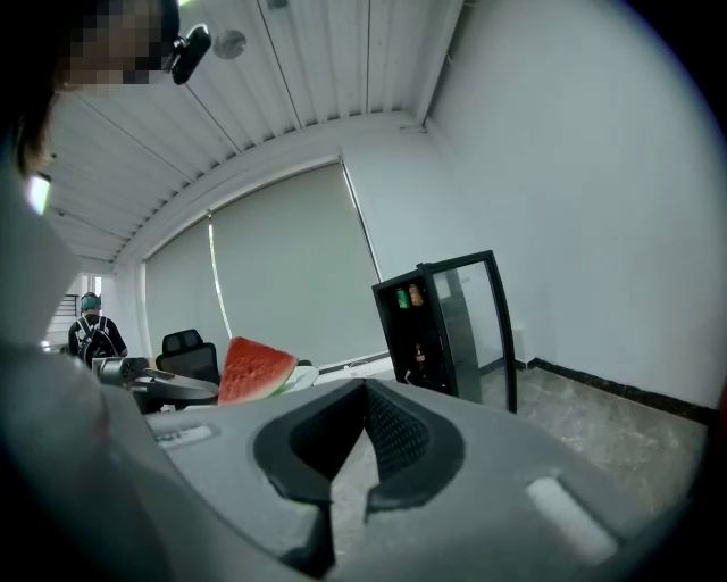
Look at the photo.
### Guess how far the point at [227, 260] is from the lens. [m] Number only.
1.57

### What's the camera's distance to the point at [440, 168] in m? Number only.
1.47

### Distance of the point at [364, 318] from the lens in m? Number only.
1.56

